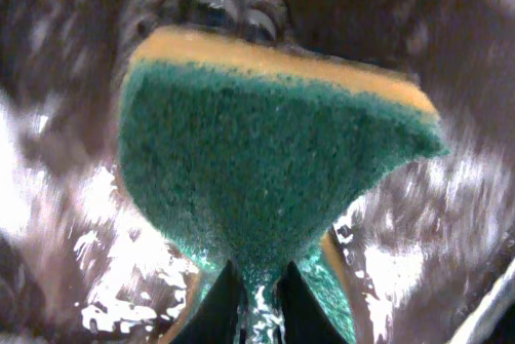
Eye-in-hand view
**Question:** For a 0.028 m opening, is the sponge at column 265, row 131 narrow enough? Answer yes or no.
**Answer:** No.

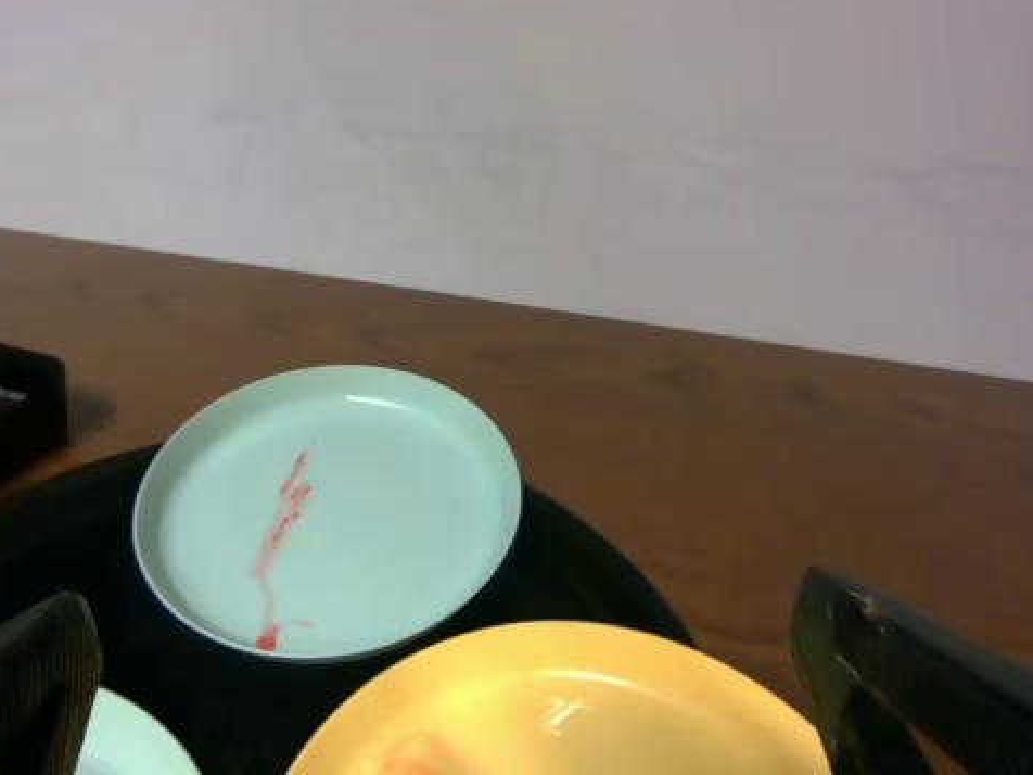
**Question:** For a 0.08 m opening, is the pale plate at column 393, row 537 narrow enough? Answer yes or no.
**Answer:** No.

